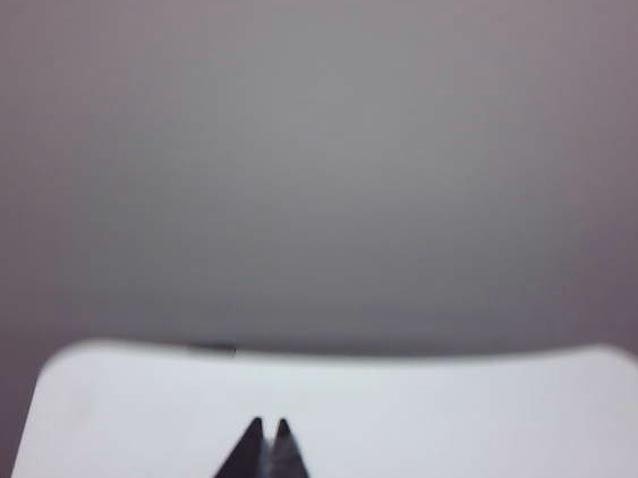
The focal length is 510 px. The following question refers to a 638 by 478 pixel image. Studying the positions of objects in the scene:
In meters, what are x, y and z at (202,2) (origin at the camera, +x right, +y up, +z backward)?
(-0.145, 0.294, -0.639)

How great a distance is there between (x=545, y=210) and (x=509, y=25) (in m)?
0.359

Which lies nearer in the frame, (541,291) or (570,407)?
(570,407)

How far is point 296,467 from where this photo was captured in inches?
3.27

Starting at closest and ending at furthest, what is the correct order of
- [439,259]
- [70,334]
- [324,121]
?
[324,121], [70,334], [439,259]

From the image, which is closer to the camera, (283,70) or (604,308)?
(283,70)

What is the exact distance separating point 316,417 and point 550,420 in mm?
260

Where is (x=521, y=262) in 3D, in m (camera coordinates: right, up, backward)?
(0.396, -0.045, -1.009)

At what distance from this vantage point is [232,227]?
81.7cm

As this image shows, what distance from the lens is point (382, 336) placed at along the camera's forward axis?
40.32 inches

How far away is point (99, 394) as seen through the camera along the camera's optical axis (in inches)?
17.56

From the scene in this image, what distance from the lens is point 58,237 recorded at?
758 millimetres

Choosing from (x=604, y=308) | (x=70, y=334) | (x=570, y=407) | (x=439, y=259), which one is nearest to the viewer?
(x=570, y=407)

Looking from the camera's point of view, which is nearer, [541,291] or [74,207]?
[74,207]

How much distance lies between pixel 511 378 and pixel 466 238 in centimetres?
38.3

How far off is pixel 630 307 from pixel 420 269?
1.782 feet

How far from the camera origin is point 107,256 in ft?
2.604

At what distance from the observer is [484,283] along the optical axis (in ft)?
3.326

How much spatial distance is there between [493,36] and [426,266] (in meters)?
0.407

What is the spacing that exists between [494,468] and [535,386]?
0.151 m

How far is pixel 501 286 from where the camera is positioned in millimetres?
1029

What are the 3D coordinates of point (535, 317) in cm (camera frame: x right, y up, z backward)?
(46.0, -16.7, -110.1)

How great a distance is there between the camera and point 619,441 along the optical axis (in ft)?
1.800
